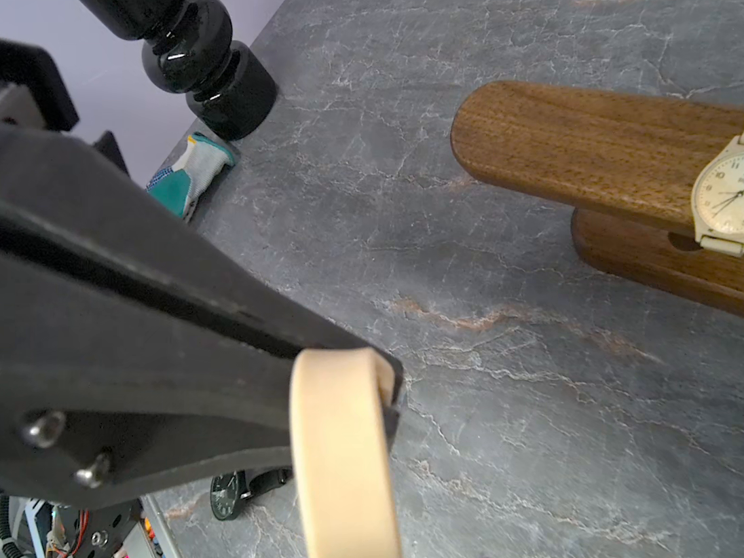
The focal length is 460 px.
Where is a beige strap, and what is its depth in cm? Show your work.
Location: (341, 383)
Edge pixels: (298, 492), (391, 486)
Size in pixels = √((391 − 298)² + (492 − 486)²) = 93 px
True size ≈ 1.4 cm
Distance = focal length × true size ÷ size in pixels = 460 × 1.4 ÷ 93 = 6.9 cm
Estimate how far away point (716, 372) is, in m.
0.23
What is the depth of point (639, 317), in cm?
25.7
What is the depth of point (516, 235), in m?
0.31
